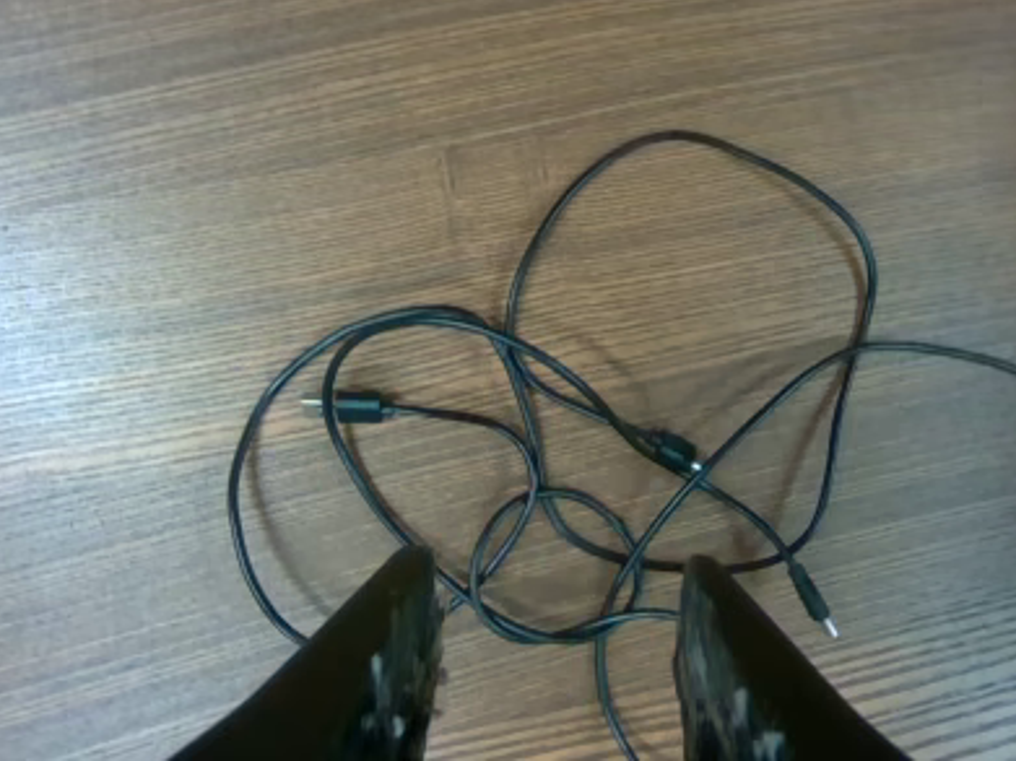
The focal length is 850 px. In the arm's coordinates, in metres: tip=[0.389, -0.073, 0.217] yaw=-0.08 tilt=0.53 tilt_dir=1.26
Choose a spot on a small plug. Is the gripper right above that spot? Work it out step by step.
Small plug: at (362, 406)
Spot straight below the gripper: (484, 416)
Gap right in the picture ≈ -0.044 m
Gap up in the picture ≈ 0.003 m
Picture right, in the arm's axes = (cos(yaw), sin(yaw)) = (cos(-0.08), sin(-0.08)) = (0.997, -0.080)
Picture up, in the arm's axes = (-sin(yaw), cos(yaw)) = (0.080, 0.997)
Move = gap right × picture right + gap up × picture up = -0.044 × (0.997, -0.080) + 0.003 × (0.080, 0.997) = (-0.044, 0.007) m
New position = tip + move = (0.389, -0.073) + (-0.044, 0.007) = (0.345, -0.066) m
Length of the move = √((-0.044)² + 0.007²) = 0.045 m
Lined up (within 0.02 m)? 0.045 ≥ 0.02, so no
